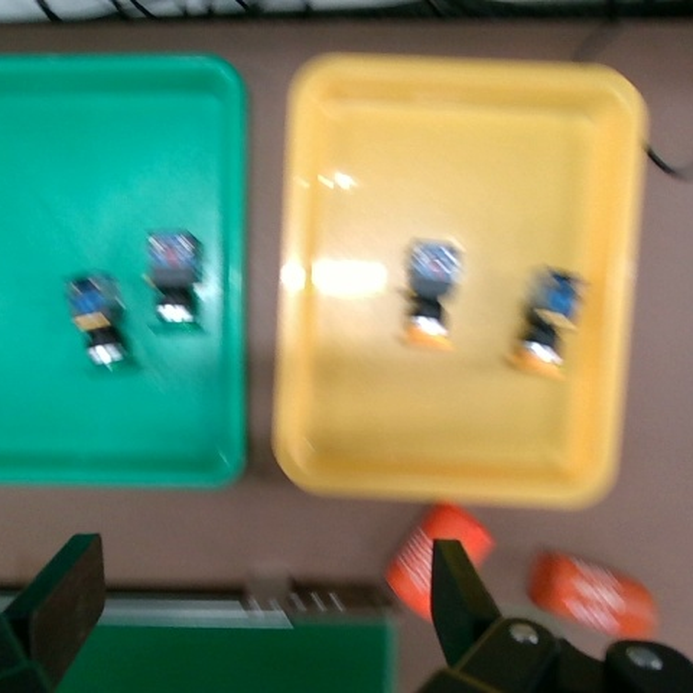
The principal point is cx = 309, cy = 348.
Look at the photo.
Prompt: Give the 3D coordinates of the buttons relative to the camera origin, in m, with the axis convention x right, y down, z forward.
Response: (-0.162, -0.023, 0.424)

